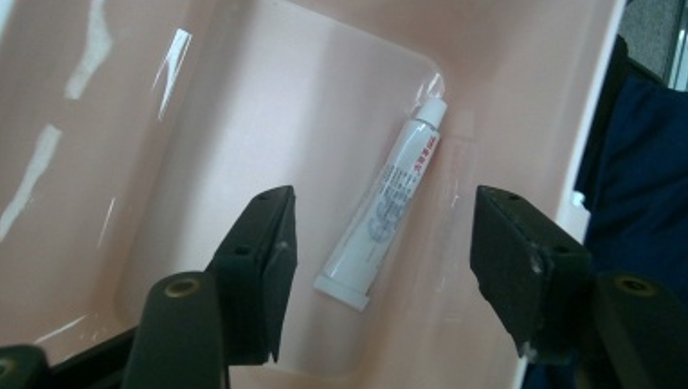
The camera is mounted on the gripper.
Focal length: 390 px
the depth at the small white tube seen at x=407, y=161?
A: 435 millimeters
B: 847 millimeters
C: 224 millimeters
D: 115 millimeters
C
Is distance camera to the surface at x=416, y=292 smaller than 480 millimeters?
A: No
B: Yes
B
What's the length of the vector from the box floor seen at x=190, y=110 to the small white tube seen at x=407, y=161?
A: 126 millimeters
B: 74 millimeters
A
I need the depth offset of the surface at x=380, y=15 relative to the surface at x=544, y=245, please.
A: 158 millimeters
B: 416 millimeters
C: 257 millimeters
A
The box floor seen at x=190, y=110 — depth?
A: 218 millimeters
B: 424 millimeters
A
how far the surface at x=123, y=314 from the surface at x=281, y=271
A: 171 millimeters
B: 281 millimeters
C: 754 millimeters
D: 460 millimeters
A
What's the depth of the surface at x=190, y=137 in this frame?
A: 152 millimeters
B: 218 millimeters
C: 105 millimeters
B
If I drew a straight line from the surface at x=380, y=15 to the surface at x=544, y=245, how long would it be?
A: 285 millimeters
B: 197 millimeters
B
